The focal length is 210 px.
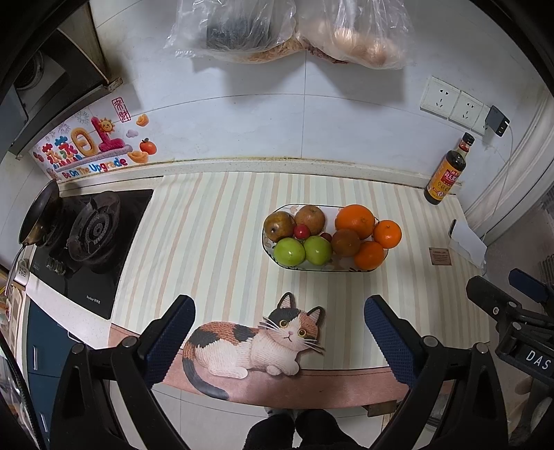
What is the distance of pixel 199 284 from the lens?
0.415 meters

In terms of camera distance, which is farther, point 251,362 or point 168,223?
point 168,223

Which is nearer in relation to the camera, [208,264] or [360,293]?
[360,293]

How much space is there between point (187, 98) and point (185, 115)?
0.167 feet

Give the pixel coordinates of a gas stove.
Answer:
(88, 230)

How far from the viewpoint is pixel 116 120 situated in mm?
390

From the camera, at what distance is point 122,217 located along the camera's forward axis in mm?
505

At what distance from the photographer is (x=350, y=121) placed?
0.409 meters

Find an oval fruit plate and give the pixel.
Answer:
(277, 208)

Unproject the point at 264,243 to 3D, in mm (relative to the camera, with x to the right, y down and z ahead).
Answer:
(-31, 16, 428)

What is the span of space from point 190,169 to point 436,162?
713mm

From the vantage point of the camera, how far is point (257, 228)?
0.477m

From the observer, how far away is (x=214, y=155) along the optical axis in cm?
53.1

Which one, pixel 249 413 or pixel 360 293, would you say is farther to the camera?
pixel 249 413

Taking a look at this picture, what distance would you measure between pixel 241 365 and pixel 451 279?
52.2cm

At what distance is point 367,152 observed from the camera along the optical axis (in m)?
0.479

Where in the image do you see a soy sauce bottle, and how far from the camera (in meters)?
(446, 171), 0.405 meters

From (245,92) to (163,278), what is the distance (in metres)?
0.441

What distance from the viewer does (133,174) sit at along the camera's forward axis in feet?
1.877

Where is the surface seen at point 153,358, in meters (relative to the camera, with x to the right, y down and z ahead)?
(-0.051, 0.050, 0.064)

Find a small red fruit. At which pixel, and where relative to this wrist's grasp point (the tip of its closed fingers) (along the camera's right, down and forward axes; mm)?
(301,231), offset (42, -42, 269)
